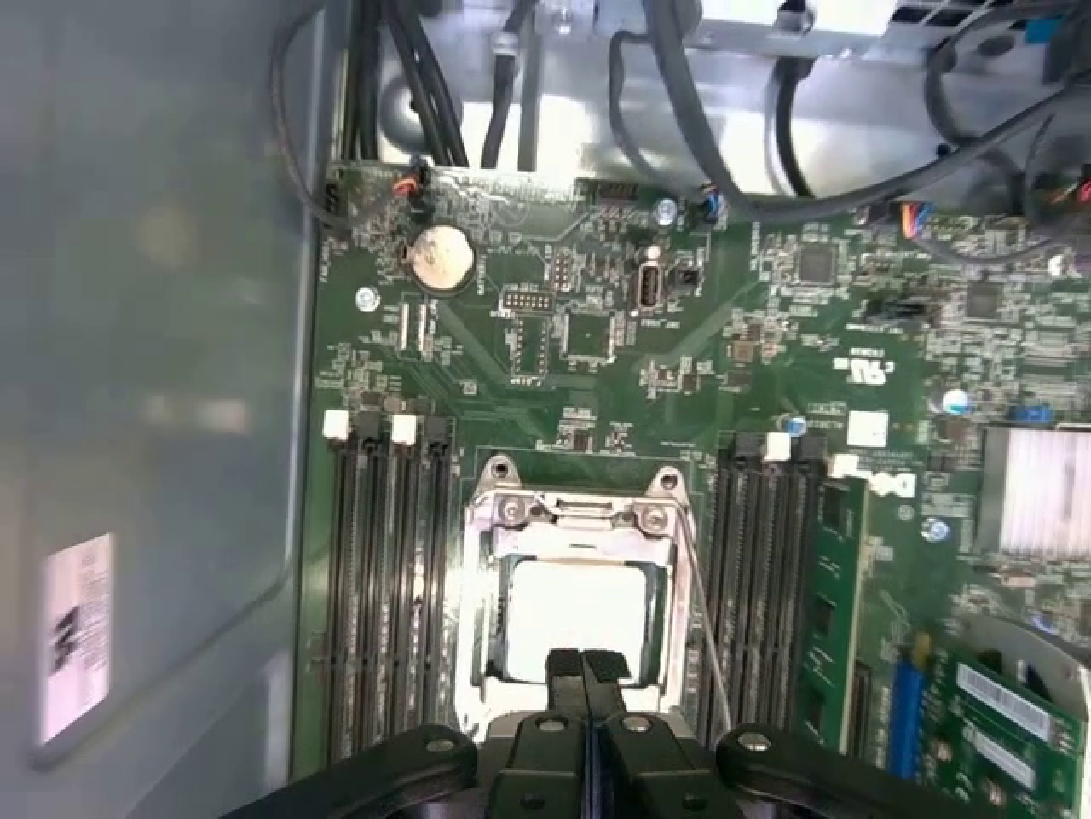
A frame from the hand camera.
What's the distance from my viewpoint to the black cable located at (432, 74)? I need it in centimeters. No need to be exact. 23
